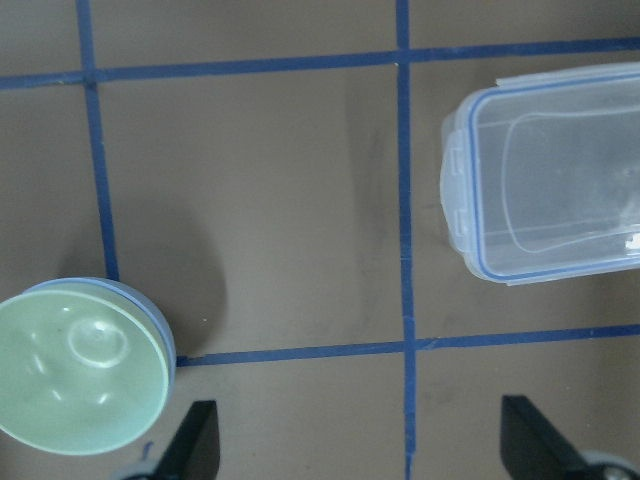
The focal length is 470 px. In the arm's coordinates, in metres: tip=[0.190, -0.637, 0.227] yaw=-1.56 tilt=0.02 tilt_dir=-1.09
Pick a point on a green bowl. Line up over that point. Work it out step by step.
Green bowl: at (85, 379)
Going straight down, the gripper lands at: (331, 280)
Gap right in the image ≈ -0.214 m
Gap up in the image ≈ -0.080 m
Image right, in the arm's axes = (cos(yaw), sin(yaw)) = (cos(-1.56), sin(-1.56)) = (0.011, -1.000)
Image up, in the arm's axes = (-sin(yaw), cos(yaw)) = (1.000, 0.011)
Move = gap right × image right + gap up × image up = -0.214 × (0.011, -1.000) + (-0.080) × (1.000, 0.011) = (-0.082, 0.213) m
New position = tip + move = (0.190, -0.637) + (-0.082, 0.213) = (0.108, -0.424) m
Distance to move = √((-0.082)² + 0.213²) = 0.228 m
Lined up before moving (within 0.02 m)? 0.228 ≥ 0.02, so no
